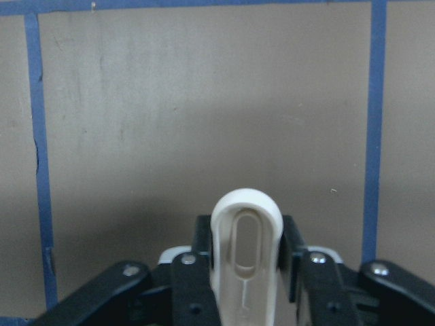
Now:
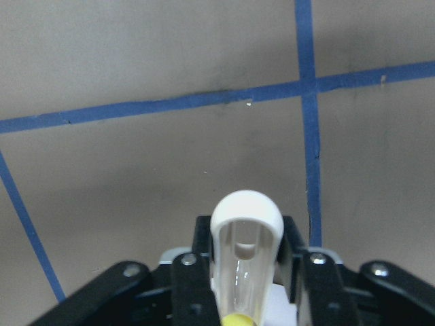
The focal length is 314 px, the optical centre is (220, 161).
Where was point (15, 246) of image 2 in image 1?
out of view
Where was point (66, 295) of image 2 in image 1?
out of view
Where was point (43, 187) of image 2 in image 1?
out of view
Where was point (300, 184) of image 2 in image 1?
[25, 107]
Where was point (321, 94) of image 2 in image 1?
[42, 14]
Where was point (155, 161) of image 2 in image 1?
out of view
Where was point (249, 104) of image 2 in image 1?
out of view
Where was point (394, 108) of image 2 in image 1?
[106, 34]
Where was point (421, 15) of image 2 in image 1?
out of view
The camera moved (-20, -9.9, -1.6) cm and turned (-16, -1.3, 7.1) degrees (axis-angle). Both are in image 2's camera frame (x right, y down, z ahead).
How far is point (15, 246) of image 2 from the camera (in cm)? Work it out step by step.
Same point in image 1: out of view, so can't triangulate
Depth ≈ 26.5 cm
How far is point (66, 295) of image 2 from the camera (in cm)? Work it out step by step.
Same point in image 1: out of view, so can't triangulate
Depth ≈ 28.2 cm
